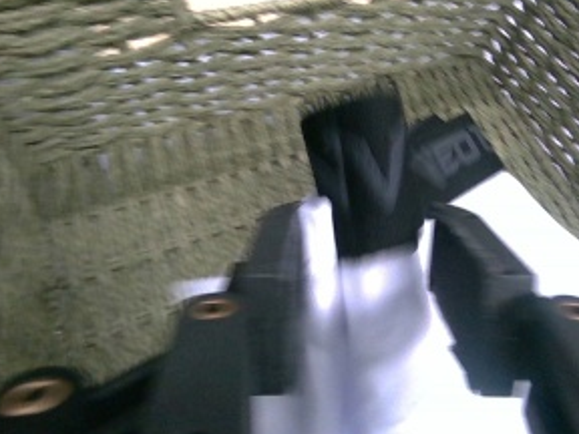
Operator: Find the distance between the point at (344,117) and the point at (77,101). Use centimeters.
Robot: About 13.7 centimeters apart.
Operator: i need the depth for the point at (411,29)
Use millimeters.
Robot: 218 millimeters from the camera.
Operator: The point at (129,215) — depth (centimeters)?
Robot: Maybe 21.3 centimeters.
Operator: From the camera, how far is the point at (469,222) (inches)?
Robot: 3.5 inches or so.
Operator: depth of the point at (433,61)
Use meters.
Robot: The camera is 0.245 meters from the point at (433,61).
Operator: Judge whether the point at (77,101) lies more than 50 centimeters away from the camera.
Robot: No.
